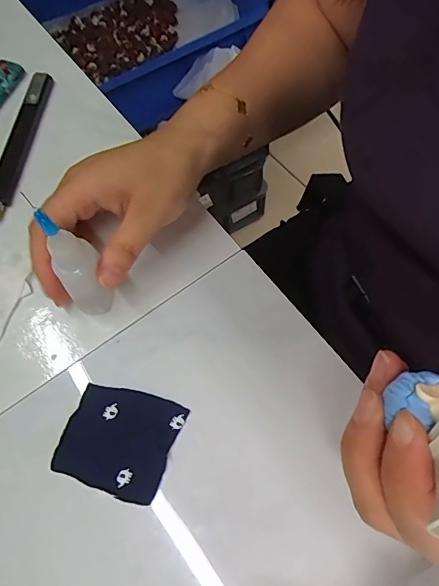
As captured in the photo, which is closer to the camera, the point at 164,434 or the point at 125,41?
the point at 164,434

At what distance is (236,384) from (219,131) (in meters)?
0.16

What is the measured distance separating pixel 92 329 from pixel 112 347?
0.73 inches

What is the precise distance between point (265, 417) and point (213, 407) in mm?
31

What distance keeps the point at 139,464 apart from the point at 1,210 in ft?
0.65

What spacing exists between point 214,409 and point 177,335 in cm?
5.1

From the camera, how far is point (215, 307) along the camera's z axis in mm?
283

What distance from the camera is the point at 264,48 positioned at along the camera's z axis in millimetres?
318

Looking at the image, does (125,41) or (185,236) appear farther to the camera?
(125,41)

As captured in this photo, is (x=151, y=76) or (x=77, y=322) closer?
(x=77, y=322)

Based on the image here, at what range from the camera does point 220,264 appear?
0.965 ft

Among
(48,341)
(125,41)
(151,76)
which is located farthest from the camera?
(125,41)

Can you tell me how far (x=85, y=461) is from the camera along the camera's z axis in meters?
0.24

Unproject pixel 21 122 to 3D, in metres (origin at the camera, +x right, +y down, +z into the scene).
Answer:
(-0.148, -0.128, 0.335)

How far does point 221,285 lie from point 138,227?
0.07 meters

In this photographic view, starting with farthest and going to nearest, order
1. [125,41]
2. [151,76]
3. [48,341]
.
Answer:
[125,41]
[151,76]
[48,341]

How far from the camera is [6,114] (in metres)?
0.34

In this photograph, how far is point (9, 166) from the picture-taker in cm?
32.2

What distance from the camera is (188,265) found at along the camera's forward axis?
0.29 meters

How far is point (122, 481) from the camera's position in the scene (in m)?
0.24

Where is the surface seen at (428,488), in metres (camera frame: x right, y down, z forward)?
(0.061, 0.057, 0.126)

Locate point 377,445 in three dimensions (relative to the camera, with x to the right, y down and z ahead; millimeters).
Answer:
(52, 50, 142)

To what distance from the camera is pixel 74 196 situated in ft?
0.80
